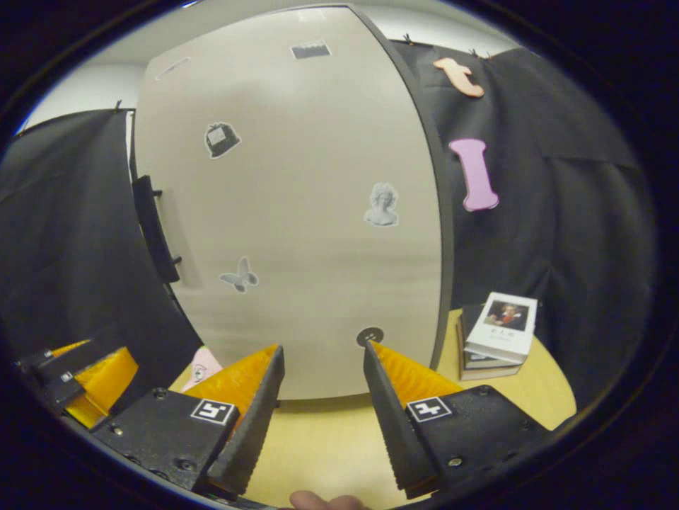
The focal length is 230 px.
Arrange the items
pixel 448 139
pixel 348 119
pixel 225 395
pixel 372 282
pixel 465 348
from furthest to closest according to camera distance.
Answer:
1. pixel 448 139
2. pixel 465 348
3. pixel 372 282
4. pixel 348 119
5. pixel 225 395

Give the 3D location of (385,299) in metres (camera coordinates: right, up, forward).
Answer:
(0.055, -0.058, 0.258)

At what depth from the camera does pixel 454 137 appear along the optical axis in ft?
2.286

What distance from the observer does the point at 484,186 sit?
0.715m

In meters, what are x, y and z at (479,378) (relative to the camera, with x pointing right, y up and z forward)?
(0.356, -0.336, 0.402)

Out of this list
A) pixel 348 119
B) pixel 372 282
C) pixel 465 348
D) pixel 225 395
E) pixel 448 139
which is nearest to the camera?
pixel 225 395

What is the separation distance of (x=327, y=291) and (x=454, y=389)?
17.9 cm

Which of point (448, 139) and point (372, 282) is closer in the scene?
point (372, 282)

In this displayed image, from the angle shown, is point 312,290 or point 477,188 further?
point 477,188

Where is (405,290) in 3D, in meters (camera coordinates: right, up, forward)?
(0.079, -0.046, 0.258)

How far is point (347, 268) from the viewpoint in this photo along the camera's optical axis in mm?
238

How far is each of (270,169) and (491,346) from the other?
0.553 m

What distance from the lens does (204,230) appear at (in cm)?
20.2

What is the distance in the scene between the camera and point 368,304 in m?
0.257

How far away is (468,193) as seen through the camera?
0.734 metres

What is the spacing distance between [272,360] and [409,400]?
3.28 inches

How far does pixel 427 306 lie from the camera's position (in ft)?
0.891

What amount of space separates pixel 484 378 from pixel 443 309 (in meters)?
0.361

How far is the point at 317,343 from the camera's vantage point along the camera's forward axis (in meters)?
0.265

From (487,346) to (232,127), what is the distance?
0.618 m

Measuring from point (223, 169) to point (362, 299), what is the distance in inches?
8.55

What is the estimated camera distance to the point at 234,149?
0.599ft

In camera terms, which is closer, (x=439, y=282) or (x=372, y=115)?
(x=372, y=115)
